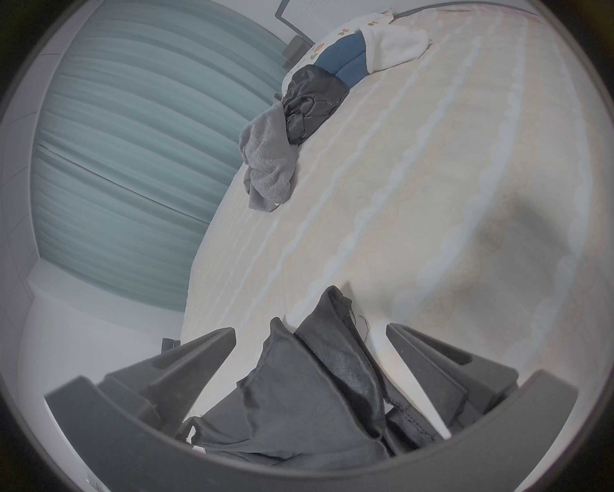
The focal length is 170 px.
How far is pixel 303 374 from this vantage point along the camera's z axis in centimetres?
13.6

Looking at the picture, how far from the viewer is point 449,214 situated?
0.096m

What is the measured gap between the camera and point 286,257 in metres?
0.230

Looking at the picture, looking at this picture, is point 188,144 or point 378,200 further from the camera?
point 188,144

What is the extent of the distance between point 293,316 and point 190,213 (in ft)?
5.427

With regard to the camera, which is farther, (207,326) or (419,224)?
(207,326)

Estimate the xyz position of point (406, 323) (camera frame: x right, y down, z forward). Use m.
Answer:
(0.069, 0.053, 0.097)

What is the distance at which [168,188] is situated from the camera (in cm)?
116.2

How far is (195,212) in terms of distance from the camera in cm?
137.7

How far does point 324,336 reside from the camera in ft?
0.440

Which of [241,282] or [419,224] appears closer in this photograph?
[419,224]

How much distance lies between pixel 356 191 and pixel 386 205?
44mm

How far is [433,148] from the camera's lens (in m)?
0.116

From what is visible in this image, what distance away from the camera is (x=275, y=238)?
0.271m

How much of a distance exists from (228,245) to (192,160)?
1.197 meters

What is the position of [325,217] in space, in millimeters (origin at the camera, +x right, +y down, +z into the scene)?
(22, -34, 197)

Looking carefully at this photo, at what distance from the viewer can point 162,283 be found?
1643 millimetres

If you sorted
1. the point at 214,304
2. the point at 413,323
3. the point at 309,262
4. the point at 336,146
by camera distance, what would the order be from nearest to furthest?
the point at 413,323, the point at 309,262, the point at 336,146, the point at 214,304

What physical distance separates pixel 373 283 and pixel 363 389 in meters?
0.084

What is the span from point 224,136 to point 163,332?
8.039 feet

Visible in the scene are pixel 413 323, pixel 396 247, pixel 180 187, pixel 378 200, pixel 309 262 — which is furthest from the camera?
pixel 180 187

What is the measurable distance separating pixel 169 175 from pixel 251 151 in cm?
143.9

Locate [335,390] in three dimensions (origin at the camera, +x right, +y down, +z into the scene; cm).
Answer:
(2.4, 12.0, 11.0)
